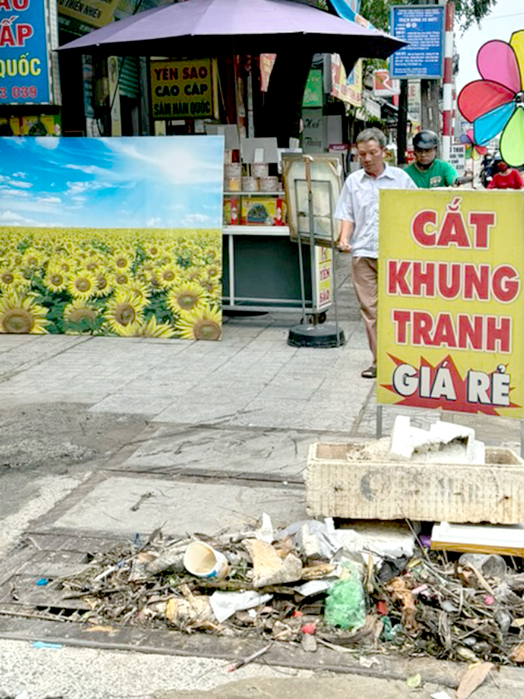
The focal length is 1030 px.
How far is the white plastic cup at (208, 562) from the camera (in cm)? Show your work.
Edges: (183, 560), (227, 560)
True span ≈ 17.1 cm
Span in pixels = 227 - 183 = 44 px
Depth = focal length · true span / span in pixels = 1030 · 17.1 / 44 = 400.3 cm
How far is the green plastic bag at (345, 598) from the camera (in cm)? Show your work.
Edges: (350, 560), (343, 629)
True span ≈ 24.7 cm
Span in pixels = √((350 - 343)² + (629 - 560)²) = 69 px
Depth = focal length · true span / span in pixels = 1030 · 24.7 / 69 = 368.7 cm
